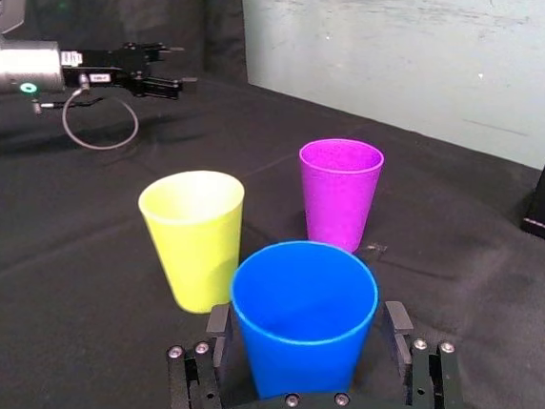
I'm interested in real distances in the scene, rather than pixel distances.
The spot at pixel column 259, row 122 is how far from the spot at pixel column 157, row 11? 47.3 cm.
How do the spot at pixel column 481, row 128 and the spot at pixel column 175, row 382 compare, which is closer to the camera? The spot at pixel column 175, row 382.
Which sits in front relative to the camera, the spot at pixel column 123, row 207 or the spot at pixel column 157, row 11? The spot at pixel column 123, row 207.
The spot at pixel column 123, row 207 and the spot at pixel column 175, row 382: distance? 26.7 cm.
